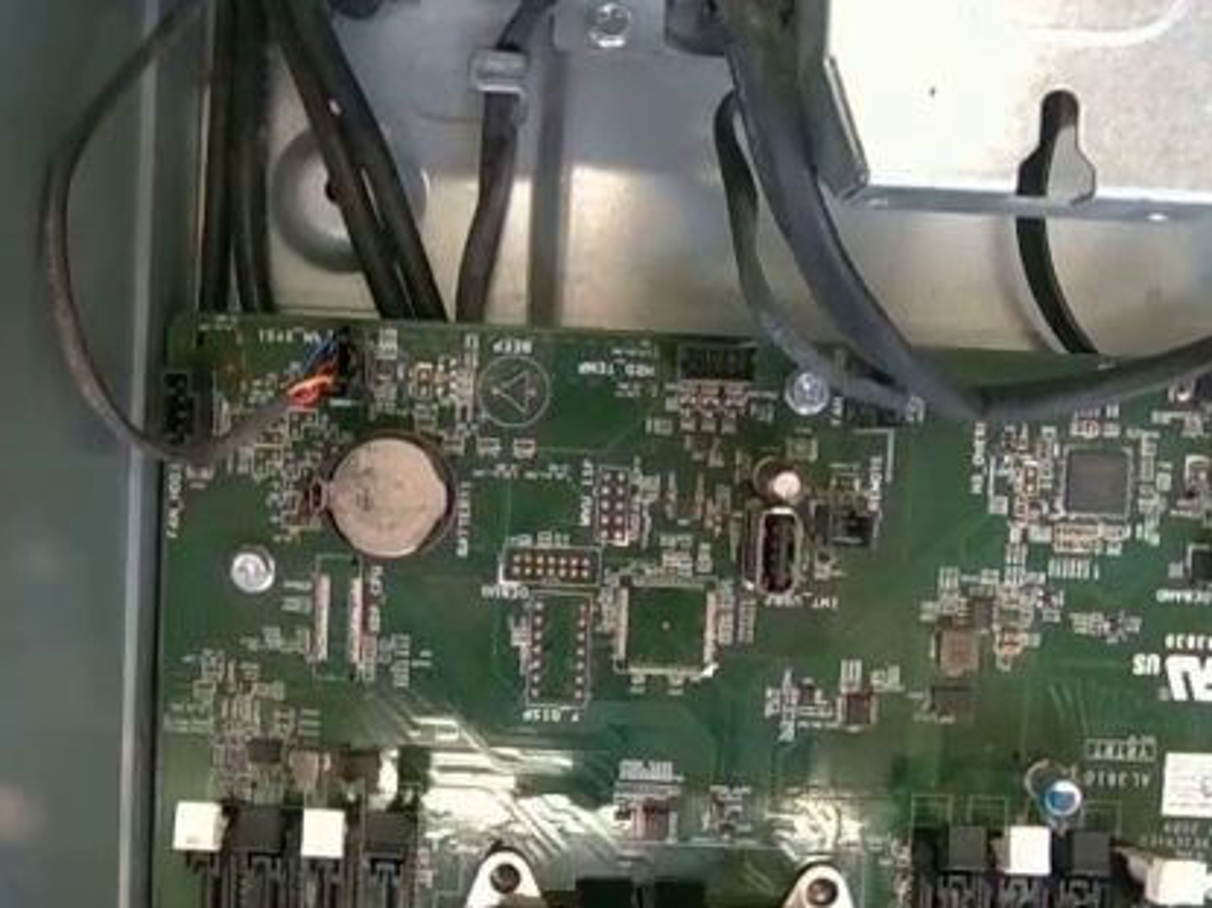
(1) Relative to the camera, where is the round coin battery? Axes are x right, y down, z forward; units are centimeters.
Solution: [-3.2, 0.2, 19.5]
